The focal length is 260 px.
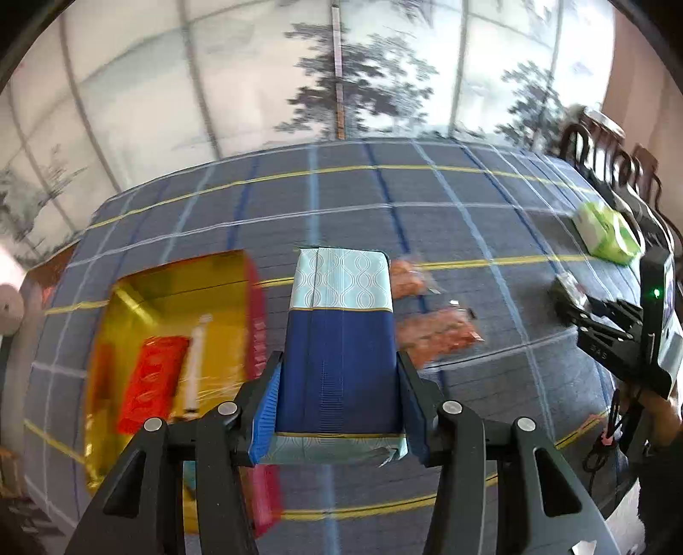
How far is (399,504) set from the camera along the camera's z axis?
0.142 metres

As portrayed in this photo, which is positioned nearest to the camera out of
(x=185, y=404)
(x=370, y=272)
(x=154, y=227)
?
(x=370, y=272)

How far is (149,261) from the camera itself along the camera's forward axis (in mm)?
294

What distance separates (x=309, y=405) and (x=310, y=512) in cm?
12.9

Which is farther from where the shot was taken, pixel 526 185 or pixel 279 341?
pixel 526 185

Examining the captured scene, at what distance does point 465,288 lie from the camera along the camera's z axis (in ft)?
0.821

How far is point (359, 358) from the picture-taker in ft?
0.350

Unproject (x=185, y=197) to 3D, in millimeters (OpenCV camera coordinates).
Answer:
(-269, -162, 380)

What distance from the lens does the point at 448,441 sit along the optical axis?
6.3 centimetres

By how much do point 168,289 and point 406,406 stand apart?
268 millimetres

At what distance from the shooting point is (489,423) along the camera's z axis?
0.068 metres

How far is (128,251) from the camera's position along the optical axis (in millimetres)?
312

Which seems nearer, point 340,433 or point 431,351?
point 340,433

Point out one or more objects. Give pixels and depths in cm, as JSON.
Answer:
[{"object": "open gold tin", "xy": [141, 299], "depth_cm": 24.3}, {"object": "red packet", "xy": [152, 384], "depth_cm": 17.9}]

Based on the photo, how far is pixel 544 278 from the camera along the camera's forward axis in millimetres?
253

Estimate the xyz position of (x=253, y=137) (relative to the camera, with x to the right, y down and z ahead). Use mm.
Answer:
(-321, -567, 817)

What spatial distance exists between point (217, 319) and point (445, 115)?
111.0 cm

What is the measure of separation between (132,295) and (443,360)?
33.2 centimetres
